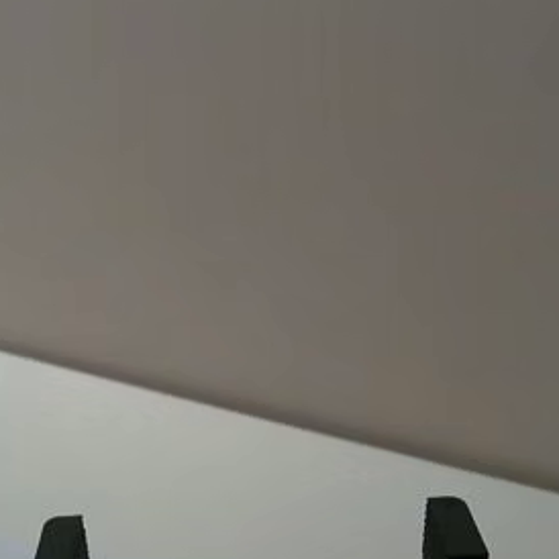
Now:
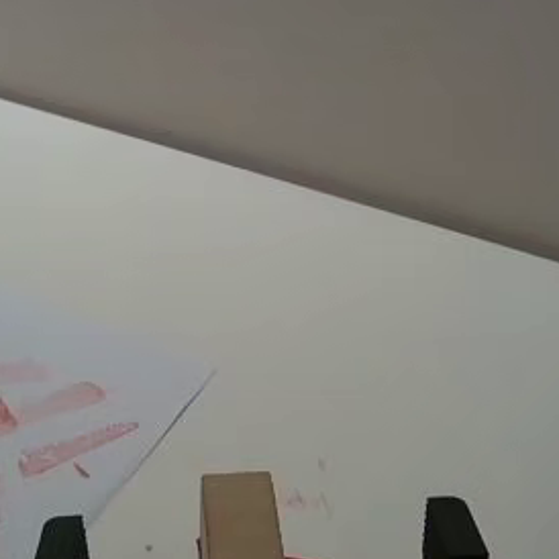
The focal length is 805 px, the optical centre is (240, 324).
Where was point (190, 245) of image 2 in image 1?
[146, 478]
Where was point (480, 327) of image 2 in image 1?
[392, 536]
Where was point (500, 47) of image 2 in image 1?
[388, 300]
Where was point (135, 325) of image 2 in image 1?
[104, 558]
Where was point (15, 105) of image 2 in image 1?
out of view
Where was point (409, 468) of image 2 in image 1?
out of view
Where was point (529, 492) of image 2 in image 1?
out of view
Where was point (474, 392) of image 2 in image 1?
out of view
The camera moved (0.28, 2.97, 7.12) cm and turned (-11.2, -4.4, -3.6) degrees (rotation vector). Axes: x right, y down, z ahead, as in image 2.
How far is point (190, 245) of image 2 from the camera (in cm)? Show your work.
Same point in image 1: (146, 478)
Lens distortion: small
Corrected for the turn = (146, 478) rotated by (11.2, 4.4, 3.6) degrees = (205, 314)
Parallax in y = 314 − 245 = 69 px
Pixels from centre = 314 − 324 = -10 px
Depth = (focal length × move down − pixels from centre × move ahead) / parallax = (805 × 2.97 − (-10) × 7.12) / 69 = (2390.85 − (-71.2)) / 69 = 2462.05 / 69 = 35.7 cm
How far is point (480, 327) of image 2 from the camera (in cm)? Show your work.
Same point in image 1: (392, 536)
Lens distortion: small
Corrected for the turn = (392, 536) rotated by (11.2, 4.4, 3.6) degrees = (443, 387)
Parallax in y = 387 − 327 = 60 px
Pixels from centre = 387 − 324 = 63 px
Depth = (focal length × move down − pixels from centre × move ahead) / parallax = (805 × 2.97 − 63 × 7.12) / 60 = (2390.85 − 448.56) / 60 = 1942.29 / 60 = 32.4 cm
